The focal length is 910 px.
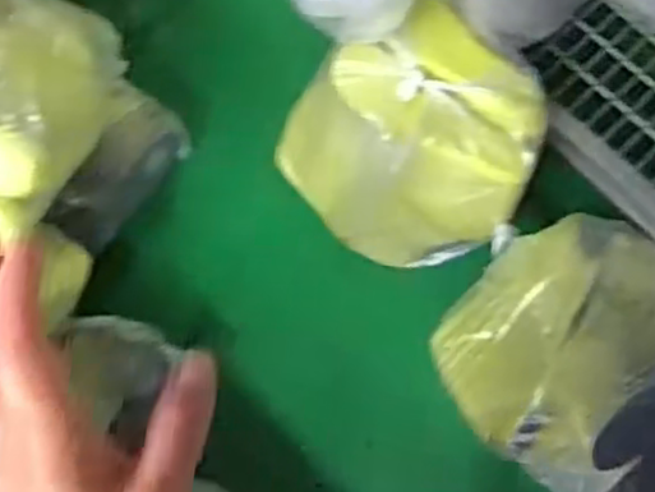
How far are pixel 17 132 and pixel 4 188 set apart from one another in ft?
0.20

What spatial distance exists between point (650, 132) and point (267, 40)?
749 millimetres

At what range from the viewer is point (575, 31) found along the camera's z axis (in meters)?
1.16

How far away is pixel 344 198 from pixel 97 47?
37.2cm

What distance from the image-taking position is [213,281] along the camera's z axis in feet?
5.43

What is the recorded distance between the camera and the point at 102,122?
1.25 metres

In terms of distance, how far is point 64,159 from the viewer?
1.19 m

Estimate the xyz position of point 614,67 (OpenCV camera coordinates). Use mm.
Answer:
(388, -239, 1161)

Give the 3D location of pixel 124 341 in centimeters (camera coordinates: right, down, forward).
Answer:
(-23.2, 10.7, 121.6)

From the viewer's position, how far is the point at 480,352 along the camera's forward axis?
45.28 inches

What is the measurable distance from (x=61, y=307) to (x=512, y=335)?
0.55 m

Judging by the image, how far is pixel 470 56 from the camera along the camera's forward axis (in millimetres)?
1080

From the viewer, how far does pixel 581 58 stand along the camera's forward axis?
1.17 m

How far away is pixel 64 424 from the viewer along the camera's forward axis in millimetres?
330

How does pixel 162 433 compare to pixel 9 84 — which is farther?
pixel 9 84

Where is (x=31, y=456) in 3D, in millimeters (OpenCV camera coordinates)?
(-90, 64, 334)

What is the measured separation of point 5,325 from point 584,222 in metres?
0.93

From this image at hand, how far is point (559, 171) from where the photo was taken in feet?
4.09

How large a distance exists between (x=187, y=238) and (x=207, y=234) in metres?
0.03
